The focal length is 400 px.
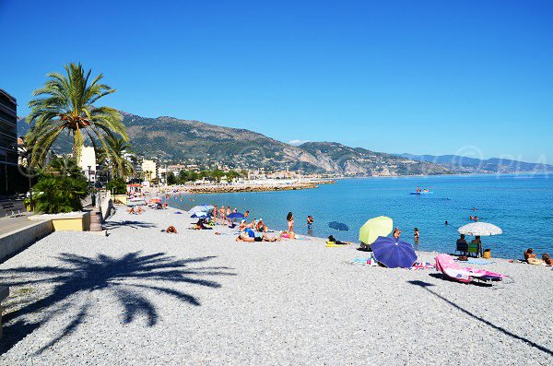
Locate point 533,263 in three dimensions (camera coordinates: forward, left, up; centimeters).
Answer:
(1566, -1015, -317)

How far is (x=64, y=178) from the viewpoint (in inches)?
712

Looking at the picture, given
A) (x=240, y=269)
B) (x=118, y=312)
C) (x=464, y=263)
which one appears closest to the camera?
(x=118, y=312)

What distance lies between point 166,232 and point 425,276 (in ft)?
44.9

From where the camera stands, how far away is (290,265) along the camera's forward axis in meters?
13.3

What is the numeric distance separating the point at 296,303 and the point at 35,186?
14.1 m

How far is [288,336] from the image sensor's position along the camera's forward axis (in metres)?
7.03

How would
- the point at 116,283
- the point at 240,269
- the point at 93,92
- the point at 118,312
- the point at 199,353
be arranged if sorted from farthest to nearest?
the point at 93,92 > the point at 240,269 > the point at 116,283 > the point at 118,312 > the point at 199,353

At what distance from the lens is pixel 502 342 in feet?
22.7

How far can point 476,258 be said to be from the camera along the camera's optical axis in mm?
16609

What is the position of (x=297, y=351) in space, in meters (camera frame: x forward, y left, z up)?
(6.38, -0.33, -2.72)

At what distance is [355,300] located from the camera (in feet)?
30.5

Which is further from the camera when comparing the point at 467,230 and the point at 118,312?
the point at 467,230

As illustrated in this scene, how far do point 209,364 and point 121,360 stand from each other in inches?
51.7

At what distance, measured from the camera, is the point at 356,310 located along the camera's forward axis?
8547 millimetres

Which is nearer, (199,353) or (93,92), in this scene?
(199,353)

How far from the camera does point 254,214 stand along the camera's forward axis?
4716 centimetres

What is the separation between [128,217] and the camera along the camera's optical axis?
32.4 m

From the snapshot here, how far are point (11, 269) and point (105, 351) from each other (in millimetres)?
5927

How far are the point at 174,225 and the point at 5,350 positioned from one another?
21.2 metres

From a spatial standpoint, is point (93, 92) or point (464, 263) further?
point (93, 92)

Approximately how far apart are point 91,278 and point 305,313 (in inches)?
228

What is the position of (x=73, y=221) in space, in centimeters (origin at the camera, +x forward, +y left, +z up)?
(1661, 852, -162)
